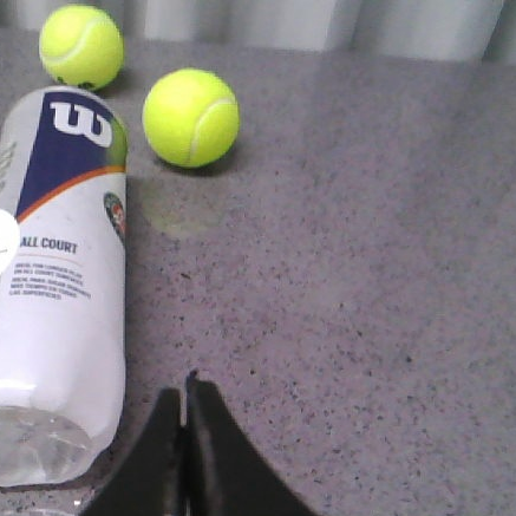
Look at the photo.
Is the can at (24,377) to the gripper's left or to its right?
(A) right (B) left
(B) left
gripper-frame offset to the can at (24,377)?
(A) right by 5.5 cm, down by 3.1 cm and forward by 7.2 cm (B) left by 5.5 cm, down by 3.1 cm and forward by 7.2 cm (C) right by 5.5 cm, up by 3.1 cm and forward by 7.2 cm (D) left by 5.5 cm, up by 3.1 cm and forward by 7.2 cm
(B) left by 5.5 cm, down by 3.1 cm and forward by 7.2 cm
